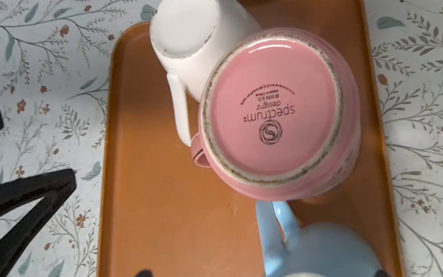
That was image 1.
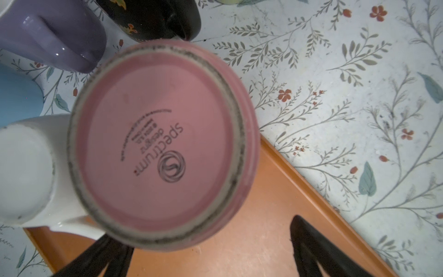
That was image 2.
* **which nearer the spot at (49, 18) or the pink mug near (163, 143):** the pink mug near (163, 143)
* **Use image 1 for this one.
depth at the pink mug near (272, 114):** 6.0 inches
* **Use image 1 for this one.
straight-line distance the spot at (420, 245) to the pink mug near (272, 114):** 6.2 inches
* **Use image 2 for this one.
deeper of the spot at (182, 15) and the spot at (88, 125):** the spot at (182, 15)
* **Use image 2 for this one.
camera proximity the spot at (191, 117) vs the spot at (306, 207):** the spot at (191, 117)
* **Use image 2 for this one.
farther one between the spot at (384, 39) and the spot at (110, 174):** the spot at (384, 39)
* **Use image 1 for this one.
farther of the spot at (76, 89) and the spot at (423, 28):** the spot at (76, 89)
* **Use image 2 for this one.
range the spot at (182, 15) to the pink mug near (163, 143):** 3.7 inches
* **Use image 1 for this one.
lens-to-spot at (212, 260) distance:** 10.8 inches
